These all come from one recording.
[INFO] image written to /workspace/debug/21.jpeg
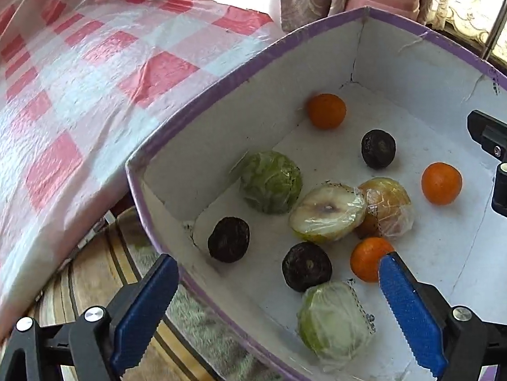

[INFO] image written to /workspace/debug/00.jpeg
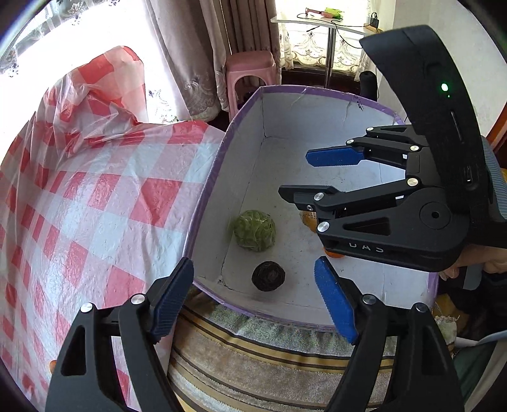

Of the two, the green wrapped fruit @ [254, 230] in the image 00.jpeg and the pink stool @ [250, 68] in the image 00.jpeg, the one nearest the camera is the green wrapped fruit.
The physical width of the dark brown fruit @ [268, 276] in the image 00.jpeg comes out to 4.1 cm.
